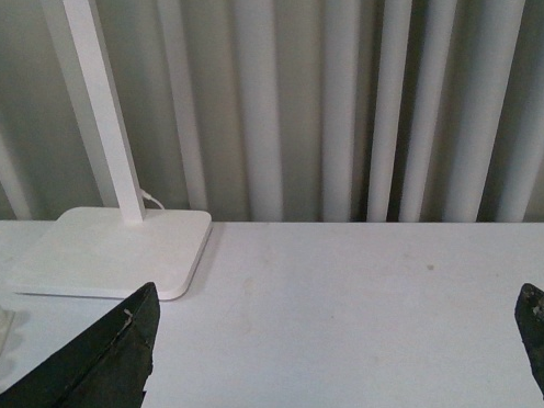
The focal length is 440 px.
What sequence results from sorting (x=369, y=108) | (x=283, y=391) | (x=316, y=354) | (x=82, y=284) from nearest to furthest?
(x=283, y=391)
(x=316, y=354)
(x=82, y=284)
(x=369, y=108)

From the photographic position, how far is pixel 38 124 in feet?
2.088

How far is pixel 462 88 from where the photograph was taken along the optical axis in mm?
534

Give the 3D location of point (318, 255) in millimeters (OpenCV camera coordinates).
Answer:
(59, 64, 549)

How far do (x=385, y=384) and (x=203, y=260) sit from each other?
26.6 cm

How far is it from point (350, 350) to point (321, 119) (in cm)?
30.7

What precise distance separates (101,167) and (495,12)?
542mm

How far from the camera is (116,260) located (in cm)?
52.9

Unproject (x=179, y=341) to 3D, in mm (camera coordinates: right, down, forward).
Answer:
(-92, 137, 441)

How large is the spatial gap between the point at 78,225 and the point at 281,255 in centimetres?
27.7

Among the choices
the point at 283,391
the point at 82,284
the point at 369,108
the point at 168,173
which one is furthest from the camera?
the point at 168,173

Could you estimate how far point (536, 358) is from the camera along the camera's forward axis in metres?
0.090

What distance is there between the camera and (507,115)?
547 millimetres

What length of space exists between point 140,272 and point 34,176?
30.3 cm

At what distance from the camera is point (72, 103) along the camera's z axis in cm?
60.0

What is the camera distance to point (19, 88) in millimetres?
609

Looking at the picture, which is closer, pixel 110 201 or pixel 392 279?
pixel 392 279

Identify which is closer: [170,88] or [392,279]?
[392,279]

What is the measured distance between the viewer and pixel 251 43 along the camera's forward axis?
0.526 m

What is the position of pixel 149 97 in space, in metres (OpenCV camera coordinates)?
(-0.166, -0.146, 0.599)

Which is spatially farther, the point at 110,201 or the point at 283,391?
the point at 110,201

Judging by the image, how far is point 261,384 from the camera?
0.393m

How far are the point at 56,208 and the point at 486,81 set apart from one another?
2.152 feet
